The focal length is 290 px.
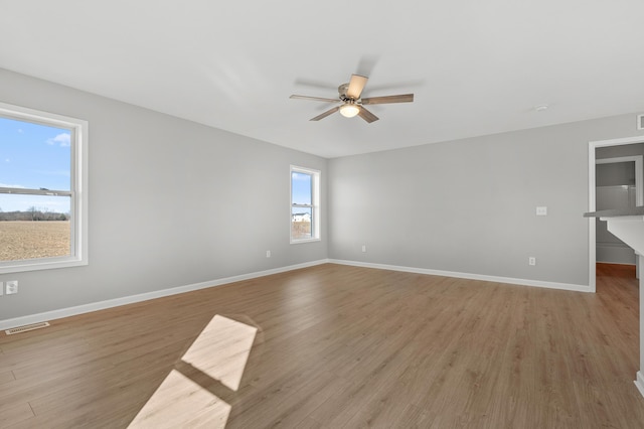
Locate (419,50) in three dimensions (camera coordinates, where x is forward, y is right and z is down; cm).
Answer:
(252, 86, -144)

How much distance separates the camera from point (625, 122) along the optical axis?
403 cm

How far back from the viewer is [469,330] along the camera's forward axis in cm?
281

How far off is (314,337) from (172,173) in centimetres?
309

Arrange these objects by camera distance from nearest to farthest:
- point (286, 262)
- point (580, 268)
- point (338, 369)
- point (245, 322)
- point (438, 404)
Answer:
point (438, 404) < point (338, 369) < point (245, 322) < point (580, 268) < point (286, 262)

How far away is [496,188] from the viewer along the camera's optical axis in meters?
4.96

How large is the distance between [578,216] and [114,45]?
241 inches

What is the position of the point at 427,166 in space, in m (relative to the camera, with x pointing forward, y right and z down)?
(5.67, 2.09, -0.95)

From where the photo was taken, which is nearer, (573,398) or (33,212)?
(573,398)

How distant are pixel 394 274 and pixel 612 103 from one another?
3954mm

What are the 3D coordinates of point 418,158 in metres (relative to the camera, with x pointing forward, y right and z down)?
(5.77, 1.94, -1.13)

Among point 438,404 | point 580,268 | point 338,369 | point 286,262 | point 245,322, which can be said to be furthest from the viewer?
point 286,262

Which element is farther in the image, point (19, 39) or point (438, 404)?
point (19, 39)

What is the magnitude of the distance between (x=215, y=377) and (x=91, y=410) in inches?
26.8

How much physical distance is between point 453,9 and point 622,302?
14.0 feet

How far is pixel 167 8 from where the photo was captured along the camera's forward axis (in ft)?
6.72

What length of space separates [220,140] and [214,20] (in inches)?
109

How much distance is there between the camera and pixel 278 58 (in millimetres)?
2666

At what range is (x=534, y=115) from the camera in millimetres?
4086

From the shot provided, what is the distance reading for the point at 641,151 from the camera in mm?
5281

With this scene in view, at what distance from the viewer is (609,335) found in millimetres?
2656

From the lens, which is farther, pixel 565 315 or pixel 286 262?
pixel 286 262

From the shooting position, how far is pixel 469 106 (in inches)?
149
